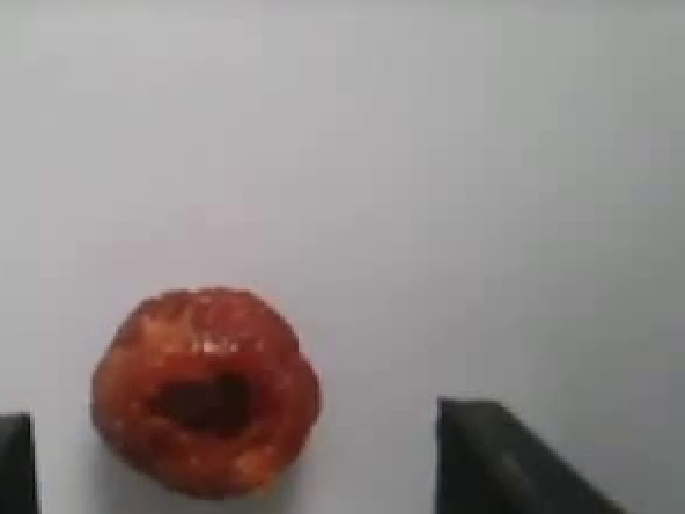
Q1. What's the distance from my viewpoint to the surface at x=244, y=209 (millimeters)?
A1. 148 millimeters.

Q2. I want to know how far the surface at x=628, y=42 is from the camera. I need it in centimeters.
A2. 15.3 centimeters.

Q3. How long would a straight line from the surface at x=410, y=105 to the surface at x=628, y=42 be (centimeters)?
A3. 3.0 centimeters.

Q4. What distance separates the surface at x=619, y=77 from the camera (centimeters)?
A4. 15.3 centimeters.

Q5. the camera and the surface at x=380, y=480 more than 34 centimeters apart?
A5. Nope.

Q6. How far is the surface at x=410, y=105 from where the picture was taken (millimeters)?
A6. 150 millimeters.

